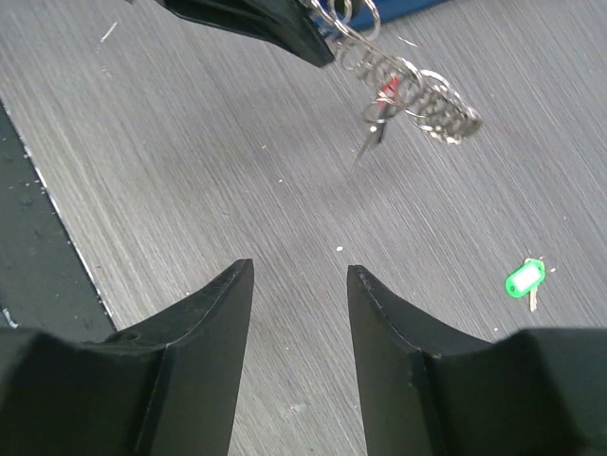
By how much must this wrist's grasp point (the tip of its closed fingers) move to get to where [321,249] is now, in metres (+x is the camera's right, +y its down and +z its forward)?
(0.018, 0.001, 0.177)

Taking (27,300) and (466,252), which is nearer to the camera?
(27,300)

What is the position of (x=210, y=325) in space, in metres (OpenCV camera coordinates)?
(-0.022, 0.023, 0.086)

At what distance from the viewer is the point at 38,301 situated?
27.0 centimetres

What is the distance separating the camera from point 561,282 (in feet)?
1.232

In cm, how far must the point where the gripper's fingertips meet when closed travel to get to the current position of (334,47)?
10.2

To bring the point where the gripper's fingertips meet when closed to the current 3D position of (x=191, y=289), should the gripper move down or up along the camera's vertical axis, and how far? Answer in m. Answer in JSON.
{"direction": "down", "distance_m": 0.031}

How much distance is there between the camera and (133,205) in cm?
29.8

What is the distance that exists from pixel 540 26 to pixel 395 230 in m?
0.325

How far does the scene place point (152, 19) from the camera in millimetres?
332

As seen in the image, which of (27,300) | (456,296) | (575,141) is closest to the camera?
(27,300)

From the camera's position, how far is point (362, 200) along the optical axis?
344mm

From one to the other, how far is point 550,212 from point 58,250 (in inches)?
18.18

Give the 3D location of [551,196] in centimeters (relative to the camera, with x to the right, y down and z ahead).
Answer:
(26.4, -3.4, 39.4)

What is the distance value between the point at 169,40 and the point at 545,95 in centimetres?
40.7

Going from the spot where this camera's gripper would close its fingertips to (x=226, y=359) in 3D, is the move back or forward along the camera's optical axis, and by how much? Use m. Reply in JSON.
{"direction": "back", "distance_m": 0.046}

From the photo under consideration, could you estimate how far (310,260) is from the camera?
1.057ft

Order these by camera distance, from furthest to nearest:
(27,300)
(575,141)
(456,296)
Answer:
(575,141)
(456,296)
(27,300)

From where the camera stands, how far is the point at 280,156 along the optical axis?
334 mm

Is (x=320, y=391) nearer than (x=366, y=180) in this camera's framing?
Yes

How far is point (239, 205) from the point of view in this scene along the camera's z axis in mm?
317

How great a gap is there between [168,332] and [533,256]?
0.395m

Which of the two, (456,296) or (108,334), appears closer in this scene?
(108,334)

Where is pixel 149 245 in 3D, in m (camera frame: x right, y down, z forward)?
(-0.124, 0.014, 0.295)

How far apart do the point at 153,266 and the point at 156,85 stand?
0.158 meters

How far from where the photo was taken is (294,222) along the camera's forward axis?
1.068ft

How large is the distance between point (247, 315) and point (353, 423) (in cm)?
21.9
